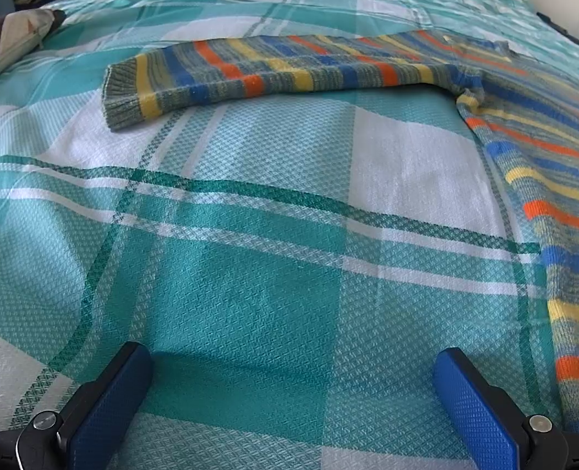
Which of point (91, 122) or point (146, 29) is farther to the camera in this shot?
point (146, 29)

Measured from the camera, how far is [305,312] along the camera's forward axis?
9.9cm

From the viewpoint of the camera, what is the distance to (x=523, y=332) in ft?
0.320

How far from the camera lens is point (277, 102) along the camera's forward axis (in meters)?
0.173

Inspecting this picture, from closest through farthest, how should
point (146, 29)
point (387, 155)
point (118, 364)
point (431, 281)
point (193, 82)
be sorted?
point (118, 364) < point (431, 281) < point (387, 155) < point (193, 82) < point (146, 29)

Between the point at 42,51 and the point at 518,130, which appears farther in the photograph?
the point at 42,51

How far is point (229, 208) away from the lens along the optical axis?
0.410 ft

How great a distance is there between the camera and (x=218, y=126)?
0.512ft

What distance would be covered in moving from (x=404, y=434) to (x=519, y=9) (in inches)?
57.41

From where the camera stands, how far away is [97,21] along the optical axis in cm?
34.1

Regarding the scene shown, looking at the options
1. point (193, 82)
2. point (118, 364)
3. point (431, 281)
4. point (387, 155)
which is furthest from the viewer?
point (193, 82)

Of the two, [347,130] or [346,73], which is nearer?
[347,130]

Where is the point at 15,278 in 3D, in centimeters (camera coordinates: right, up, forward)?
(-10.2, -1.5, 9.5)

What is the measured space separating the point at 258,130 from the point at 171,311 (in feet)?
0.309

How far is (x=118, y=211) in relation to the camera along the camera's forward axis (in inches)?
4.80

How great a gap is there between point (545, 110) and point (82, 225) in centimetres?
32.5

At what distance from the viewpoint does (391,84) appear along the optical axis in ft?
0.635

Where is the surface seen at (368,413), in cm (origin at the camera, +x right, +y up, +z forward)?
(2.0, -4.5, 7.6)

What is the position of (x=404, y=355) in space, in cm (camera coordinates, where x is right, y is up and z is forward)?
(3.4, -3.5, 9.1)

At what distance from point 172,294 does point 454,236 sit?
10.7 centimetres

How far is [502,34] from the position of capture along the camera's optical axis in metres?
0.397

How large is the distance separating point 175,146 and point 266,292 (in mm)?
86

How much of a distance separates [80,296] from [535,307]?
0.543 ft
